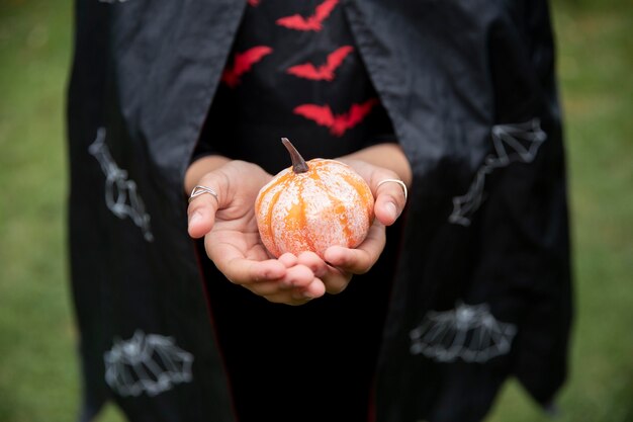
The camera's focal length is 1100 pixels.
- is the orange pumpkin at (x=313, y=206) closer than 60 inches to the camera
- yep
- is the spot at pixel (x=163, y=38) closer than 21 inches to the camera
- nope
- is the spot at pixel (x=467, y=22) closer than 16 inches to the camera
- nope
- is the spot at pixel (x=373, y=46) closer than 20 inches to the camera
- nope
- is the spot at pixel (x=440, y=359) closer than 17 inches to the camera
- nope
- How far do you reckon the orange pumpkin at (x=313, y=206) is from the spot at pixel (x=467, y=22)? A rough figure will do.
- About 9 inches.
